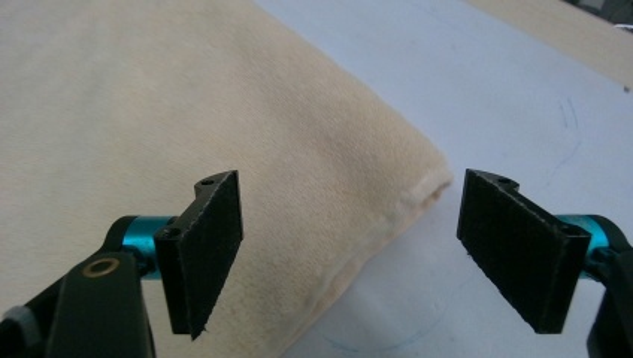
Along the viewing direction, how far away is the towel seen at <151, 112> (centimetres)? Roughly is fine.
approx. 18 cm
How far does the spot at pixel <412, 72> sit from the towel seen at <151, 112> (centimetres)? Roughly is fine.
approx. 15 cm
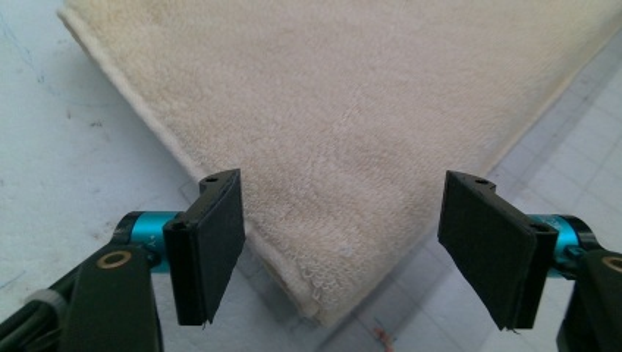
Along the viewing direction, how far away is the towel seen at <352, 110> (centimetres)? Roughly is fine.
approx. 12 cm
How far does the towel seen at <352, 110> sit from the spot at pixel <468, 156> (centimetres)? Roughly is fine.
approx. 4 cm
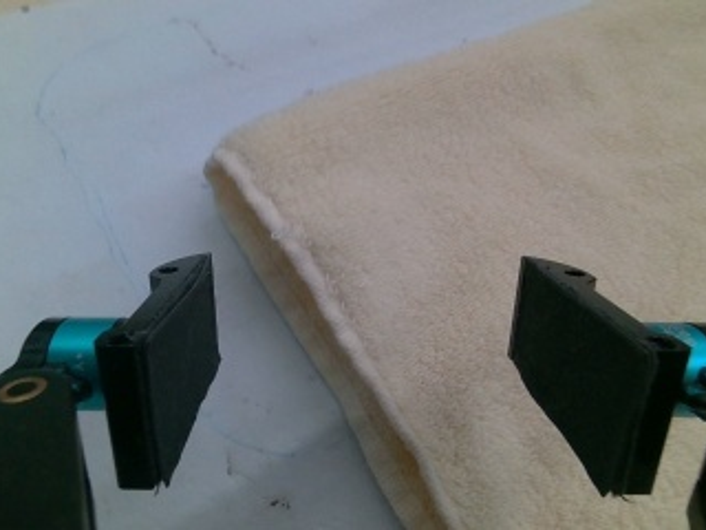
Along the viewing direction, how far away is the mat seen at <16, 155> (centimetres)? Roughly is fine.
approx. 15 cm
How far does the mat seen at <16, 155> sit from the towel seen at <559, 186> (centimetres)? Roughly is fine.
approx. 19 cm
